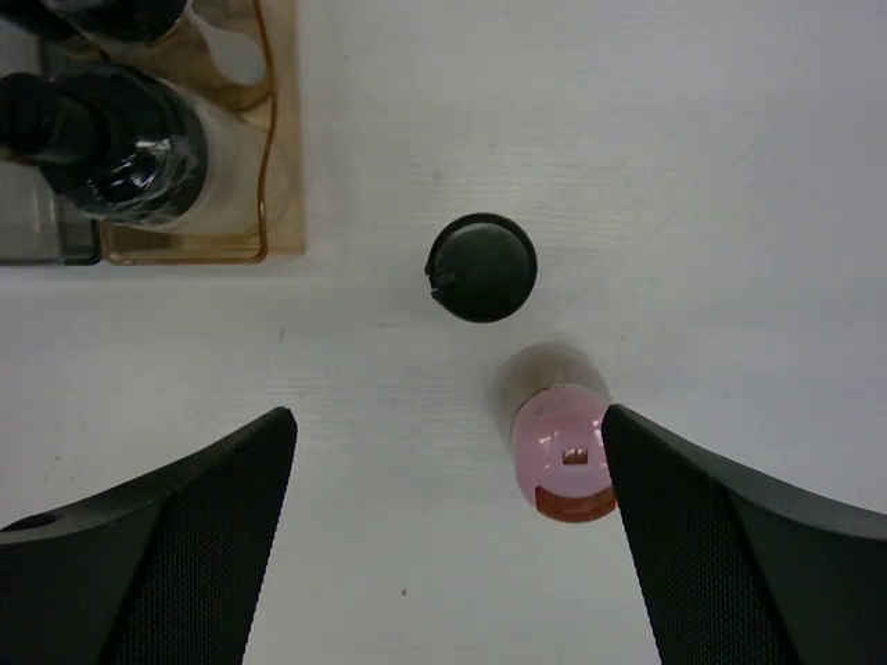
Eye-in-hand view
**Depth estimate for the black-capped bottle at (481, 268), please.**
0.202 meters.

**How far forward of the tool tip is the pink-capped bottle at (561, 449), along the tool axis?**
0.019 meters.

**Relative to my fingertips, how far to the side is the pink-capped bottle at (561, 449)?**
Right: 0.042 meters.

